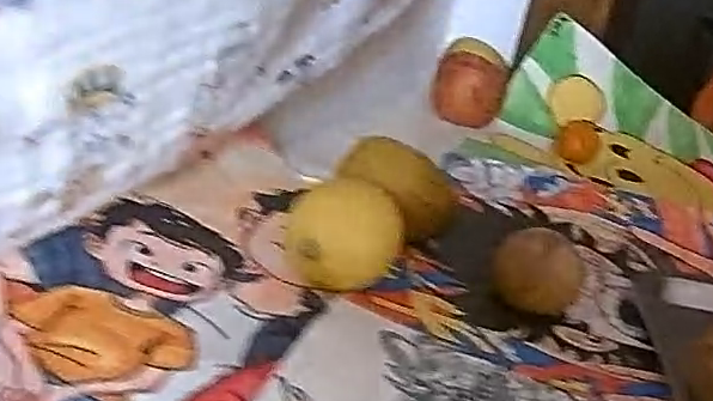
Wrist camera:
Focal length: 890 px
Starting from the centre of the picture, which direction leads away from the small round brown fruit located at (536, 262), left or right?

Left

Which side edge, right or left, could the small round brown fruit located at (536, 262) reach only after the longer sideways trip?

Left

